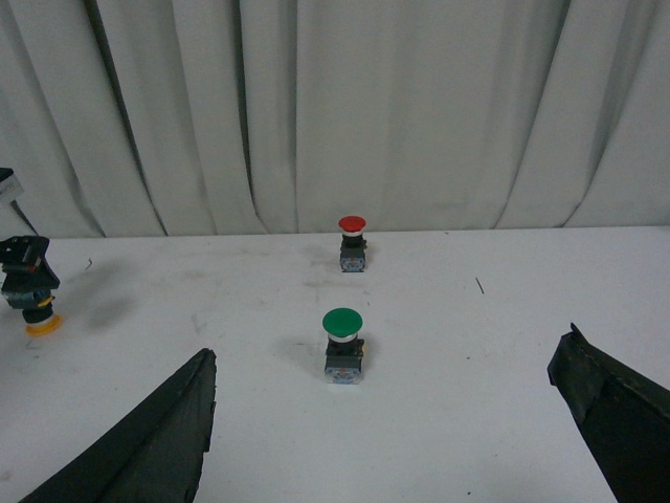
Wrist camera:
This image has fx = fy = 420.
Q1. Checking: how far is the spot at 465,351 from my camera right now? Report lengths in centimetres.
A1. 46.1

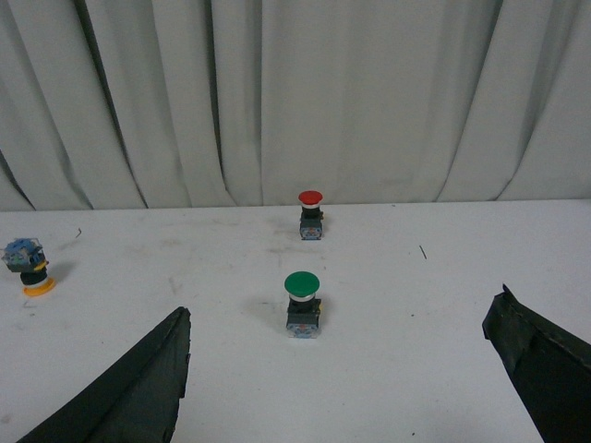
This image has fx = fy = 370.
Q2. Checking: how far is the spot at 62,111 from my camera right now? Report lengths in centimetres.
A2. 58.9

